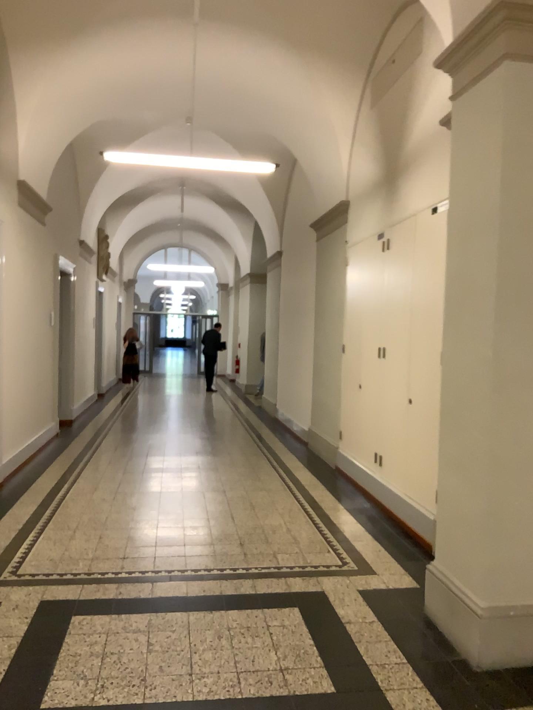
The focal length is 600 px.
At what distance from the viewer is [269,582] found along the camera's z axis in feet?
11.8

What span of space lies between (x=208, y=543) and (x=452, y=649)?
6.12 feet

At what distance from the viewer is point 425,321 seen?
185 inches

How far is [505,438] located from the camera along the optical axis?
8.78 ft

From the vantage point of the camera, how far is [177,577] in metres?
3.63

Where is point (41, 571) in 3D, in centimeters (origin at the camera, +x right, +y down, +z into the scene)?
(-138, 133, 364)

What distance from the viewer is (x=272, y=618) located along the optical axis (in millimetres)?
3129

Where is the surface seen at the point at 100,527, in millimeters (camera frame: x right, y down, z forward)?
(-1250, 1299, 4453)

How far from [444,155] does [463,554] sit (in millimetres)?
2881

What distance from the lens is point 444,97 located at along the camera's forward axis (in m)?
4.58

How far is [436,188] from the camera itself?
4.48m

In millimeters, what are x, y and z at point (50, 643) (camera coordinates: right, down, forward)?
(-1034, 1381, 2836)

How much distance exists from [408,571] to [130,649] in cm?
187

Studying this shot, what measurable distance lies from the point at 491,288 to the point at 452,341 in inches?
18.0

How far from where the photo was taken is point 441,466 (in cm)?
319

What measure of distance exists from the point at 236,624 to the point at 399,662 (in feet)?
2.74

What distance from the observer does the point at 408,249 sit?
4.91 m
